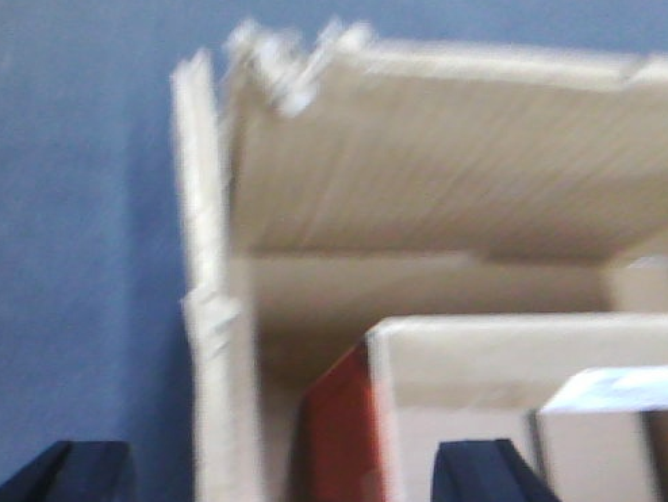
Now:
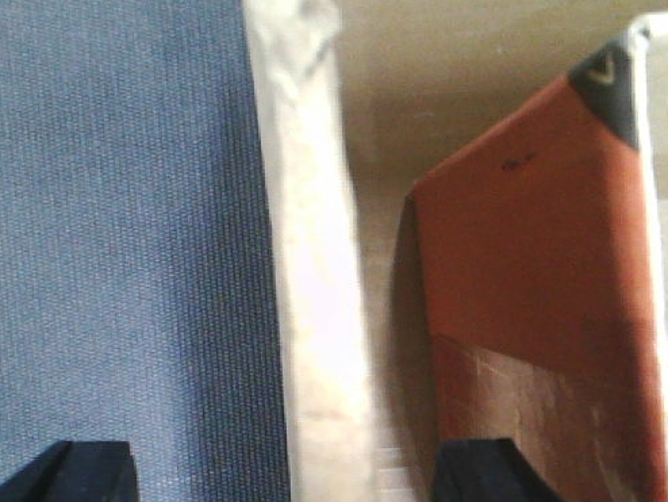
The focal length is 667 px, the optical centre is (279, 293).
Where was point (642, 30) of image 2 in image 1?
[375, 344]
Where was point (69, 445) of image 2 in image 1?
on the gripper
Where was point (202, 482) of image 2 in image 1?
out of view
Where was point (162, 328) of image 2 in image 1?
hidden
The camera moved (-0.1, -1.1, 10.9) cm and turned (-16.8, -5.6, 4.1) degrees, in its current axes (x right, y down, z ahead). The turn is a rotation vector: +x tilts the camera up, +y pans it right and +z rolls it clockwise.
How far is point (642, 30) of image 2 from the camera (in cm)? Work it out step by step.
Match in image 1: (375, 344)
Lens distortion: small
Corrected for the turn = (375, 344) rotated by (16.8, 5.6, -4.1) degrees = (442, 135)
Parallax in x = 442 - 642 = -200 px
Pixels from centre = 442 - 279 = 163 px
Depth = (focal length * move right - pixels from centre * move ahead) / parallax = (667 * (-0.1) - 163 * 10.9) / (-200) = (-66.7 - 1776.7) / (-200) = -1843.4 / (-200) = 9.2 cm
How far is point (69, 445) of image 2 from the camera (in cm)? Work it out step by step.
Match in image 1: it moves with the camera, so can't triangulate
Estimated depth: about 11.1 cm
